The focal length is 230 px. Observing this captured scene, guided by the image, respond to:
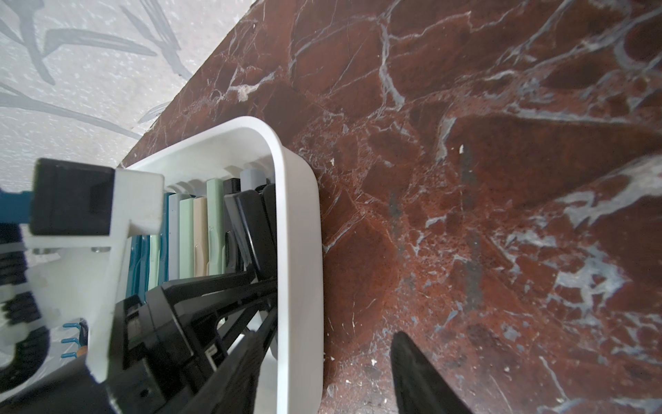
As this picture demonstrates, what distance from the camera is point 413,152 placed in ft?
0.584

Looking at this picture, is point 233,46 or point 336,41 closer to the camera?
point 336,41

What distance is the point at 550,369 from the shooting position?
5.07 inches

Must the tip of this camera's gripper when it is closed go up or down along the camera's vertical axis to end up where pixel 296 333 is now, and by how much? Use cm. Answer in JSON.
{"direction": "down", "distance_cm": 2.3}

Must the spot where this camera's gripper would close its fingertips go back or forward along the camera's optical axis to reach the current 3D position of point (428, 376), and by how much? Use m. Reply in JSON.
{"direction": "back", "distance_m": 0.026}

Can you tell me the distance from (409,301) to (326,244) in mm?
81

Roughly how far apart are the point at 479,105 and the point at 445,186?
0.055m

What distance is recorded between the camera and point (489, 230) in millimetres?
149

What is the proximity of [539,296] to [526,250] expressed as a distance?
0.025 m

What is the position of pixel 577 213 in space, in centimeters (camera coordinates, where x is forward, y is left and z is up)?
(12.8, -14.0, -0.3)

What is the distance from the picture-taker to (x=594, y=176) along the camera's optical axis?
126 millimetres

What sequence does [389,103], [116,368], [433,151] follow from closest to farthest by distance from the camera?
[116,368], [433,151], [389,103]

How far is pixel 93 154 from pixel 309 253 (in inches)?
24.47

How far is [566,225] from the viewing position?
130mm

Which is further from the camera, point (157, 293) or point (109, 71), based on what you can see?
point (109, 71)

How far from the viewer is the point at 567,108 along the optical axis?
0.440ft

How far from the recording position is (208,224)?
247 mm

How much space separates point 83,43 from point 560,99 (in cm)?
53.4

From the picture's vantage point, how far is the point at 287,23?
10.36 inches

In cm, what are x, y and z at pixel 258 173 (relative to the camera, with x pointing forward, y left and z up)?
(22.0, 6.2, 3.1)

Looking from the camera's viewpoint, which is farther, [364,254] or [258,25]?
[258,25]

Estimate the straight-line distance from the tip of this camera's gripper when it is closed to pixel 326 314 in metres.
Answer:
0.117

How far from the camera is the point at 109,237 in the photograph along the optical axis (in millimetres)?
107

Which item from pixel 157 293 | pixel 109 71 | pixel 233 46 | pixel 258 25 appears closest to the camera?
pixel 157 293

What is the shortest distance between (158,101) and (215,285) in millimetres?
422

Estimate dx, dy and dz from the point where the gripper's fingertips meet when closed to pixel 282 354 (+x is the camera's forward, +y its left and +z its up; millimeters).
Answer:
(42, 25, -30)

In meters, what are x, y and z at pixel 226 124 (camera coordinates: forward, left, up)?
(0.186, 0.078, 0.063)
